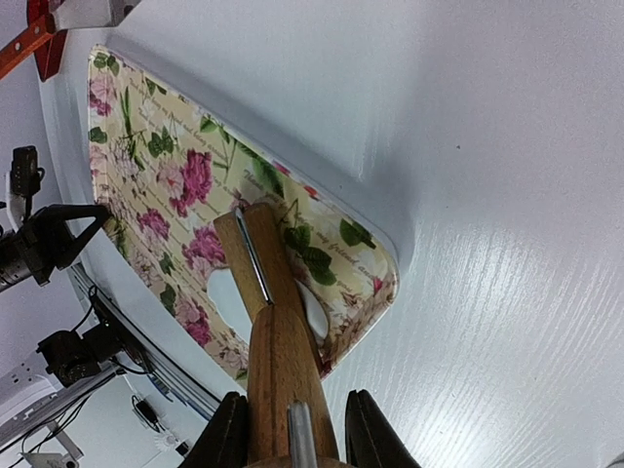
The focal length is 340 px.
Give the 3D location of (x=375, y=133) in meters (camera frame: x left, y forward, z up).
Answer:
(-0.027, 0.122, 0.039)

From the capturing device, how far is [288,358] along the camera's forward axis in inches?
4.23

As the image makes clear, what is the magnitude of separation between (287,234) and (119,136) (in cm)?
18.2

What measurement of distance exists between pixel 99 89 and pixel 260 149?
0.193m

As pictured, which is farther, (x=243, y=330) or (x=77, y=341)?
(x=77, y=341)

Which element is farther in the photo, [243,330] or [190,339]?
[190,339]

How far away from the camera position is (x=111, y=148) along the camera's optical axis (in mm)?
261

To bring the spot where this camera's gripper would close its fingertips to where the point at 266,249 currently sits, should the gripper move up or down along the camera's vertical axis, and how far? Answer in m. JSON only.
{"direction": "up", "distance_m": 0.045}

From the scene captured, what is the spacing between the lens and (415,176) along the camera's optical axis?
120 mm

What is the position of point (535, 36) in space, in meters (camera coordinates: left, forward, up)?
(-0.070, 0.073, 0.060)

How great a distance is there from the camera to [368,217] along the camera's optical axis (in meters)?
0.140

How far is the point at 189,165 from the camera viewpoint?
0.196 m

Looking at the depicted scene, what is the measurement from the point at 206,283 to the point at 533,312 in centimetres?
21.3

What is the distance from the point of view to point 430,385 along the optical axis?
15.9 cm

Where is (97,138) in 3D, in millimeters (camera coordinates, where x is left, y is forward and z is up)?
(197, 270, 91)

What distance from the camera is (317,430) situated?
0.076 meters

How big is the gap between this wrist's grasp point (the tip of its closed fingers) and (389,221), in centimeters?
7.7

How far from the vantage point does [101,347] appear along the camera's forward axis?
0.484m

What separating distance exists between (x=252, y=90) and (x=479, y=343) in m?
0.156

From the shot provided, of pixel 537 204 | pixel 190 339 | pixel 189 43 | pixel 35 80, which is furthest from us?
pixel 35 80

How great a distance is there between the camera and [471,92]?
94 mm

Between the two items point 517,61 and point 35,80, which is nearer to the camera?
point 517,61

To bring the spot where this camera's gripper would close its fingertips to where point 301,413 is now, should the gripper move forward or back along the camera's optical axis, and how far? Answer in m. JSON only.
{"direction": "back", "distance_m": 0.021}

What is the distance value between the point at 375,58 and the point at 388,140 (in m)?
0.032

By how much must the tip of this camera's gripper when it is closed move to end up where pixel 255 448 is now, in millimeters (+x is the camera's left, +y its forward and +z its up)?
(13, -30, 3)

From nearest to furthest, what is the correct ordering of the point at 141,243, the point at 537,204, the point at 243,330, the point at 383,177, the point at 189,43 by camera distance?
1. the point at 537,204
2. the point at 383,177
3. the point at 189,43
4. the point at 243,330
5. the point at 141,243

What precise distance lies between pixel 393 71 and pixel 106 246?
417 mm
